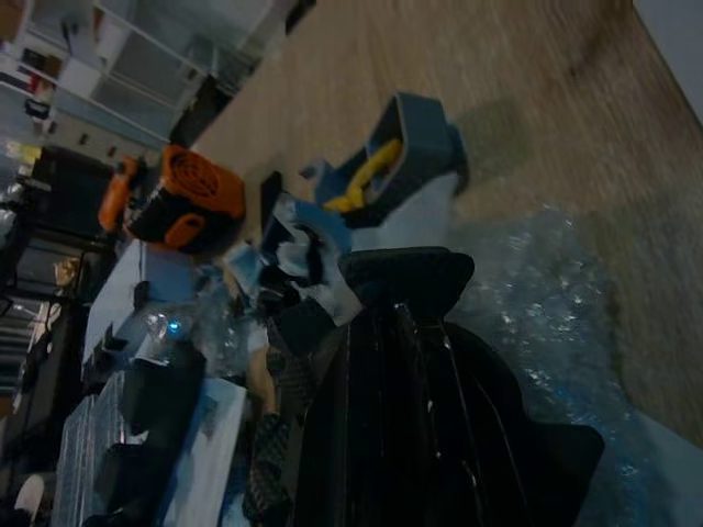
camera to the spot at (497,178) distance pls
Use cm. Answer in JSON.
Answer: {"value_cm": 21.7}
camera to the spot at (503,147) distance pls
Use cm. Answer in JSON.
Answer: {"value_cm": 21.9}
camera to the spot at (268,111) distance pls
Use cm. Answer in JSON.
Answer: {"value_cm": 45.4}
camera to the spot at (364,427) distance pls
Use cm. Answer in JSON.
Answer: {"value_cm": 6.9}
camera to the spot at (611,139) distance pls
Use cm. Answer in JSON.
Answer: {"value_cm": 18.0}
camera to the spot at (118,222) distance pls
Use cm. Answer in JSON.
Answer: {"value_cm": 48.9}
